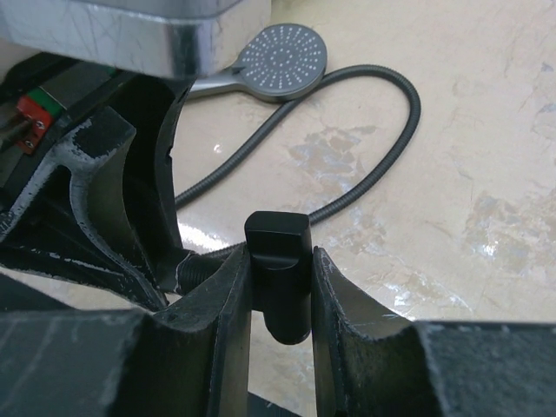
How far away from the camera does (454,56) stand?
1.563 feet

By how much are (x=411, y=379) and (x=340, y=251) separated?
0.343m

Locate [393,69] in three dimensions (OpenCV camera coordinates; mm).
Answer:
(146, -194, 457)

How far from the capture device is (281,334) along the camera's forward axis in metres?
0.147

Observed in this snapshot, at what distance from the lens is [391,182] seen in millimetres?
406

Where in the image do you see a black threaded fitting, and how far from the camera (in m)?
(198, 271), 0.158 m

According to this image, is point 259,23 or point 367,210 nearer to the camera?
point 259,23

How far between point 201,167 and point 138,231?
0.268 m

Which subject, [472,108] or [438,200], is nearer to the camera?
[438,200]

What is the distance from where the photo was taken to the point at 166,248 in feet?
0.550

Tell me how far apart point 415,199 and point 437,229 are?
0.042 meters

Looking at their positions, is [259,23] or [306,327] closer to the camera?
[259,23]

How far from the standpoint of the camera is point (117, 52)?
0.058m

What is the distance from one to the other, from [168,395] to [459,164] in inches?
17.32

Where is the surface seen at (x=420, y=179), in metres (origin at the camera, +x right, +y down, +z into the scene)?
(0.162, -0.041, 0.407)

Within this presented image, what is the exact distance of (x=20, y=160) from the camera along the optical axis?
92 mm

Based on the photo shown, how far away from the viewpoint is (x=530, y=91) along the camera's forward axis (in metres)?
0.452

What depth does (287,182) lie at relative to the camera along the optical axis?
40.9 centimetres
